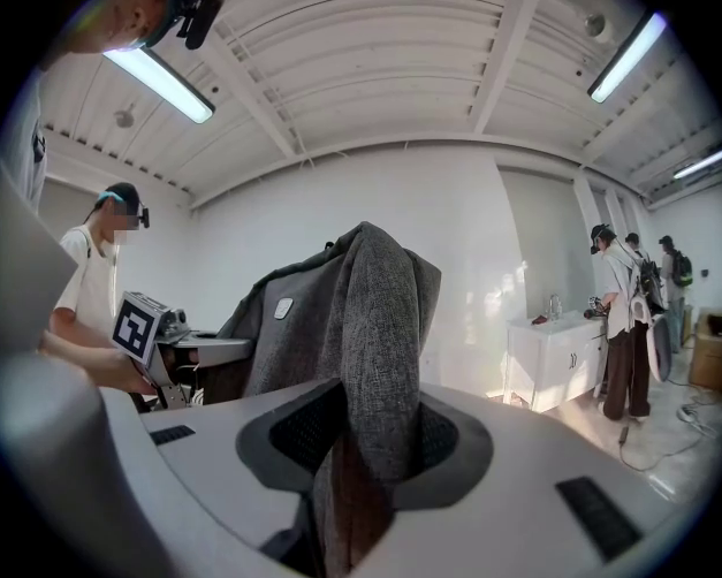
Quick one: depth of point 438,331, in cm? A rough figure will do.
Point 438,331 sits about 131 cm away.

camera to point 519,279 distance pls
Use cm. A rough figure will do.
118 cm, roughly.

From the viewpoint of this shot, is point 513,310 under 200 cm away?
yes

Ranking point 479,358 and point 402,188 by distance from the camera, which comes out farther?
Point 402,188.

Would point 397,408 be more than 10 cm from the camera in this shot?
no

Checking: how far is point 509,303 from my camera right now, in cm? A rough figure will do.
119 cm from the camera.

How far off is point 509,303 from point 519,279, in cm? A rough figure will do.
Roughly 24 cm.

What is the direct line distance between point 438,331 and point 513,310, in cm? A rough figure will do.
Roughly 69 cm in a straight line.

